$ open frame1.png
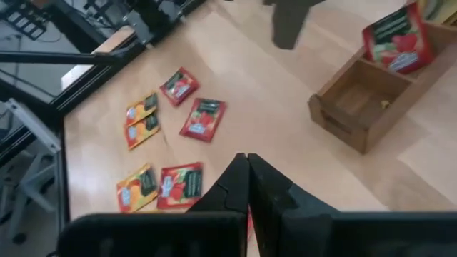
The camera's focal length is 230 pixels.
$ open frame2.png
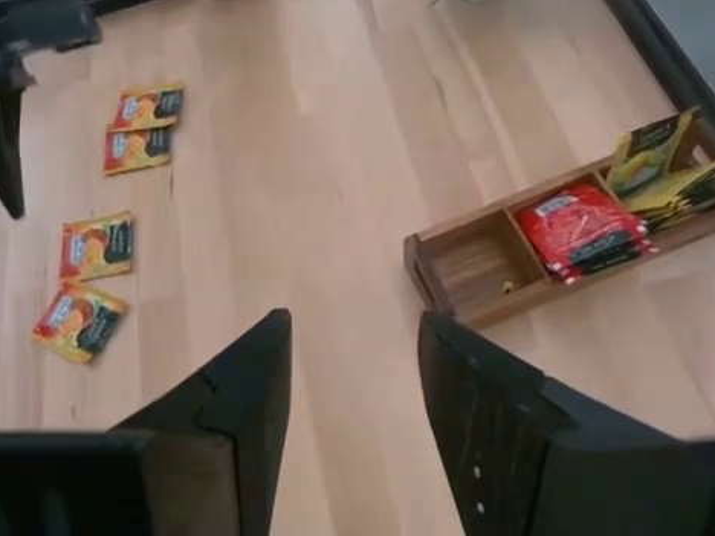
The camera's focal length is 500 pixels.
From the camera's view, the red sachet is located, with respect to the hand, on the right.
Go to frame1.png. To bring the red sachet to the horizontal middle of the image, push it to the left.
